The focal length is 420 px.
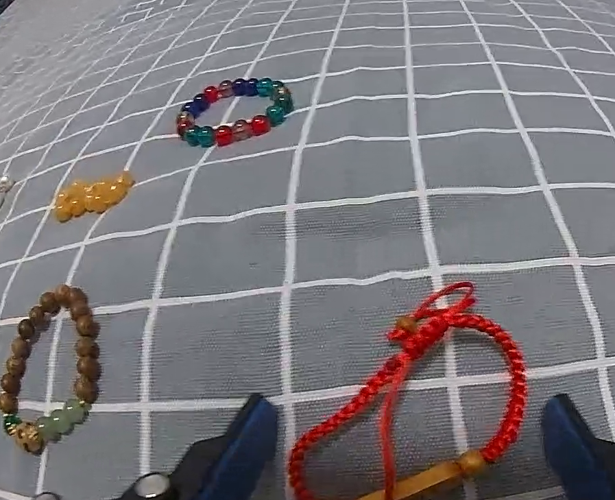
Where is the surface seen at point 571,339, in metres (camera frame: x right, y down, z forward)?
(0.080, 0.027, 0.109)

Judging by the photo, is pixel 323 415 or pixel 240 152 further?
pixel 240 152

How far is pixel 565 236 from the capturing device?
13.0 cm

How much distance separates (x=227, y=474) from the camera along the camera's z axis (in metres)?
0.080

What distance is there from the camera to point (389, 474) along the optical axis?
9.8 cm

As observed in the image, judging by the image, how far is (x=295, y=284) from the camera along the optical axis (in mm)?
140

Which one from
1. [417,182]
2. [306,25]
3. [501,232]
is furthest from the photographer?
[306,25]

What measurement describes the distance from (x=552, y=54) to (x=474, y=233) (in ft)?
0.582

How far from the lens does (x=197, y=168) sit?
0.633 feet

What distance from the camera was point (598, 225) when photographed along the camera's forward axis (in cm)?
13.0

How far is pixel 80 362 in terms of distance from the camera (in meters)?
0.134

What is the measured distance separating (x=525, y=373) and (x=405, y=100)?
145 millimetres

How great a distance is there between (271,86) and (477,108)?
0.366 ft

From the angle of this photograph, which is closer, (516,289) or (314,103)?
(516,289)

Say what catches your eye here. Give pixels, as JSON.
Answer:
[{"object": "brown wooden bead bracelet", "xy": [53, 368]}, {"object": "red cord bracelet", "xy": [423, 409]}]

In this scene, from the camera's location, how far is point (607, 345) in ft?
0.343

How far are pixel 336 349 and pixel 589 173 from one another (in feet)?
0.419

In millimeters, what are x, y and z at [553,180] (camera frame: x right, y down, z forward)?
(97, -31, 148)
